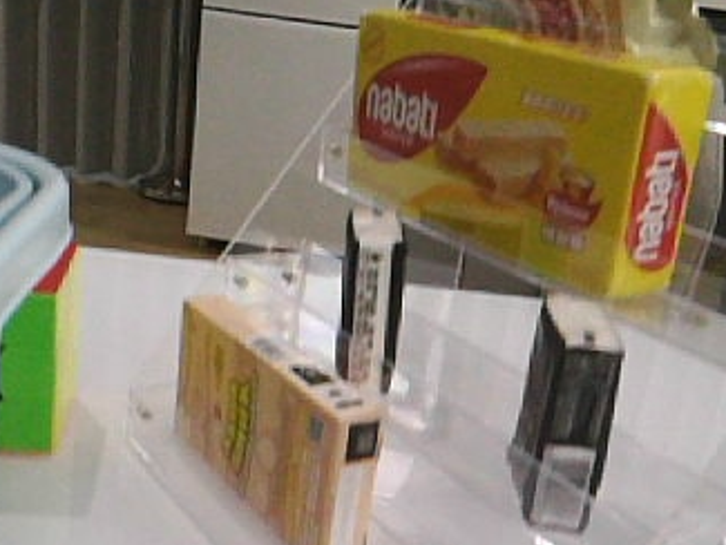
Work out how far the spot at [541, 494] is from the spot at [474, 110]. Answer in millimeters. 188 mm
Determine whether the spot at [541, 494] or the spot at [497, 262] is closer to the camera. the spot at [541, 494]
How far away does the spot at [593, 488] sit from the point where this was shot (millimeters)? 407 mm
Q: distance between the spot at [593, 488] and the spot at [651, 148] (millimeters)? 135 mm
